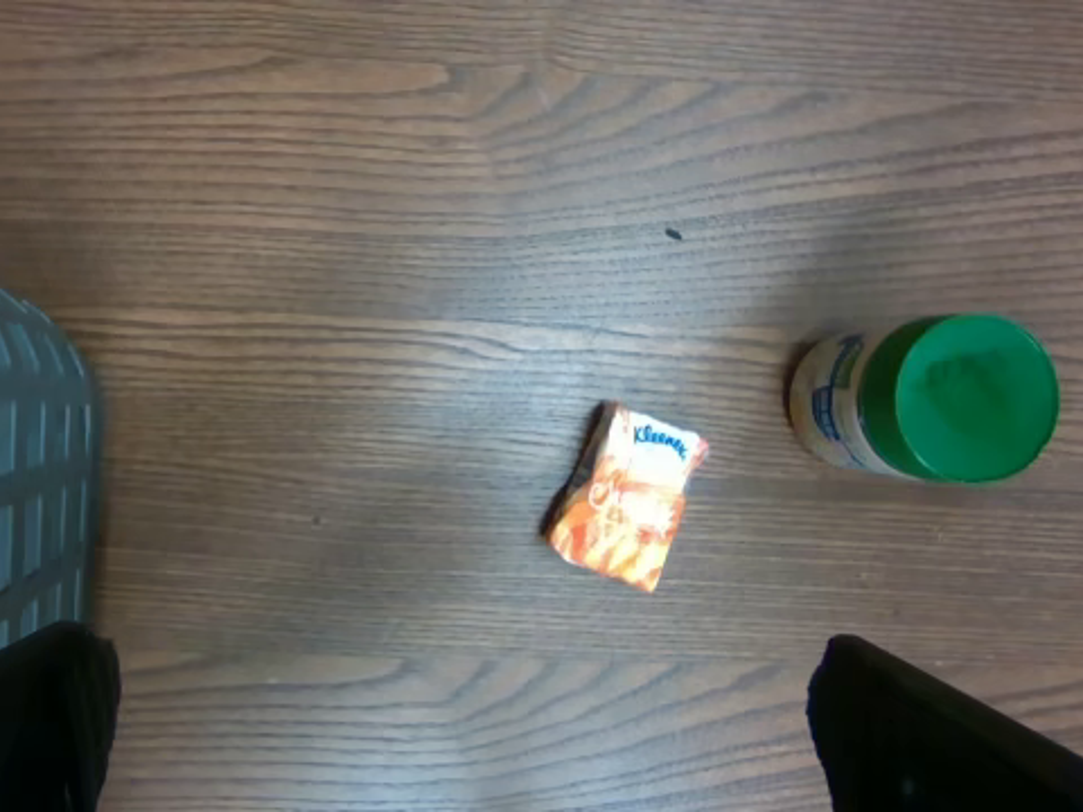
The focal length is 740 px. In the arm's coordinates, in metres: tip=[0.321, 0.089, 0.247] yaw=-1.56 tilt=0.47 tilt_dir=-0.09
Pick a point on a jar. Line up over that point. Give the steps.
Jar: pixel (930, 400)
Where the gripper would land: (428, 484)
Error right in the image ≈ 0.188 m
Error up in the image ≈ 0.040 m
Image right, in the arm's axes = (cos(yaw), sin(yaw)) = (cos(-1.56), sin(-1.56)) = (0.011, -1.000)
Image up, in the arm's axes = (-sin(yaw), cos(yaw)) = (1.000, 0.011)
Move = error right × image right + error up × image up = 0.188 × (0.011, -1.000) + 0.040 × (1.000, 0.011) = (0.042, -0.188) m
Target = tip + move = (0.321, 0.089) + (0.042, -0.188) = (0.363, -0.099) m
Distance to move = √(0.042² + (-0.188)²) = 0.193 m
Lined up to begin with (within 0.02 m)? 0.193 ≥ 0.02, so no
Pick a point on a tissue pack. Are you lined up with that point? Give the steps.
Tissue pack: pixel (630, 497)
Where the gripper would land: (428, 484)
Error right in the image ≈ 0.089 m
Error up in the image ≈ -0.002 m
Image right, in the arm's axes = (cos(yaw), sin(yaw)) = (cos(-1.56), sin(-1.56)) = (0.011, -1.000)
Image up, in the arm's axes = (-sin(yaw), cos(yaw)) = (1.000, 0.011)
Move = error right × image right + error up × image up = 0.089 × (0.011, -1.000) + (-0.002) × (1.000, 0.011) = (-0.001, -0.089) m
Target = tip + move = (0.321, 0.089) + (-0.001, -0.089) = (0.320, 0.000) m
Distance to move = √((-0.001)² + (-0.089)²) = 0.089 m
Lined up (within 0.02 m)? 0.089 ≥ 0.02, so no
